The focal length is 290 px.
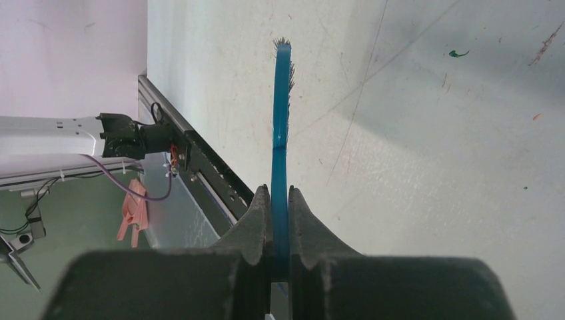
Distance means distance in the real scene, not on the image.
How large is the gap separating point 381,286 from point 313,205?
30.5 cm

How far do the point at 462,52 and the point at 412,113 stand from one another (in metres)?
0.053

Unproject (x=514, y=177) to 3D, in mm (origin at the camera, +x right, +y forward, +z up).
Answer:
(147, 182, -11)

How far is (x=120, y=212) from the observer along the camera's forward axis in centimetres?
109.0

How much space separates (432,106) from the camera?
21.5cm

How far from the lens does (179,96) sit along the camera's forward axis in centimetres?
61.2

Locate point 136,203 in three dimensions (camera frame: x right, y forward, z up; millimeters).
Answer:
(-504, 974, -146)

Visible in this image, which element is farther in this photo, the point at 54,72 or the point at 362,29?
the point at 54,72

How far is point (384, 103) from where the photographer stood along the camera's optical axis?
0.246 metres

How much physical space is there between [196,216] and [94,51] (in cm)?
52.2

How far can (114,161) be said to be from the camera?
3.036 feet

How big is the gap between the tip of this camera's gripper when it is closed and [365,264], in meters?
0.118

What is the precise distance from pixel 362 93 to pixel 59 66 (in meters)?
0.796

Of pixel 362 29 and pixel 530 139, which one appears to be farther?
pixel 362 29

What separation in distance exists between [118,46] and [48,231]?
665mm

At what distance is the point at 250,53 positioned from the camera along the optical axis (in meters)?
0.388

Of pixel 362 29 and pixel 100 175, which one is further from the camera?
pixel 100 175

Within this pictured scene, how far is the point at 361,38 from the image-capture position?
25.4 centimetres

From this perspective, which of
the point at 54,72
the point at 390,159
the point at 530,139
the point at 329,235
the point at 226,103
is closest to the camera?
the point at 329,235

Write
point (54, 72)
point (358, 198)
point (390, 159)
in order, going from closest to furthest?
point (390, 159) → point (358, 198) → point (54, 72)

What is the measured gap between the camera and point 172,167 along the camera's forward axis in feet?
2.220

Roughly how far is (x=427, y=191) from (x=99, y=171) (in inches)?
38.17

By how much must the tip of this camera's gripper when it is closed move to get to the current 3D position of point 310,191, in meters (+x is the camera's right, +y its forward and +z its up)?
(0.031, 0.184, -0.019)

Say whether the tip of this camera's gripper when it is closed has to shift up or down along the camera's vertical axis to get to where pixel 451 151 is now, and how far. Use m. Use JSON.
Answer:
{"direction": "up", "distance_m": 0.024}

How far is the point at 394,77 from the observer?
0.236 m

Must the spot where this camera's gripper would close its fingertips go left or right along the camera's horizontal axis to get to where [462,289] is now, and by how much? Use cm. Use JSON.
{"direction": "right", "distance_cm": 2.1}

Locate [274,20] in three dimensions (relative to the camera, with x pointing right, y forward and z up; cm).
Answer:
(-1.2, 34.0, 16.6)
